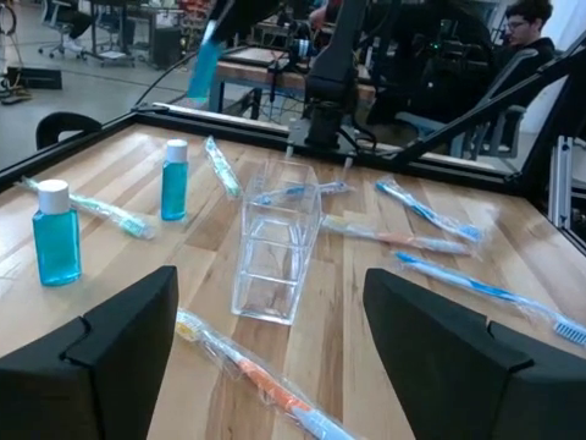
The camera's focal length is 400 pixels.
**Is the toothbrush @ (568, 329) higher or lower than the gripper's aim point in the wrist camera, and by what distance?**
15.7 centimetres down

**How far left or right of the fingertips is the toothbrush @ (568, 329)?**
29.0 centimetres right

**is the gripper right of the small blue bottle @ (55, 220)
Answer yes or no.**
yes

**Would the gripper still be short of the small blue bottle @ (55, 220) after advancing 30 centimetres in the direction it points? Answer yes or no.**
no

**how far do the fingers have to go forward to get to the toothbrush @ (568, 329)**
20.6 centimetres

